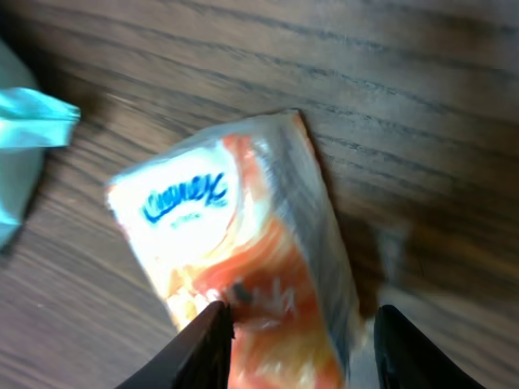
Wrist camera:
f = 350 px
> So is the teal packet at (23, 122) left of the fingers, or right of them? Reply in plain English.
To center on the teal packet at (23, 122), the arm must translate left.
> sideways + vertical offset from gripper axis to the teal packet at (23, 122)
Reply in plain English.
To center the teal packet at (23, 122) on the tool axis, the gripper moves 8.1 centimeters to the left and 4.9 centimeters up.
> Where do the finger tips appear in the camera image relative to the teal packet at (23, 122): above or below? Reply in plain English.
In the camera image, the finger tips are below the teal packet at (23, 122).
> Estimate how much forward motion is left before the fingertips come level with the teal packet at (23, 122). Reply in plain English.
Ignoring sideways offset, the teal packet at (23, 122) is ahead of the fingertips along the approach axis by 2.4 centimeters.
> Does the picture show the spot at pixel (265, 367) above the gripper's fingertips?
No.
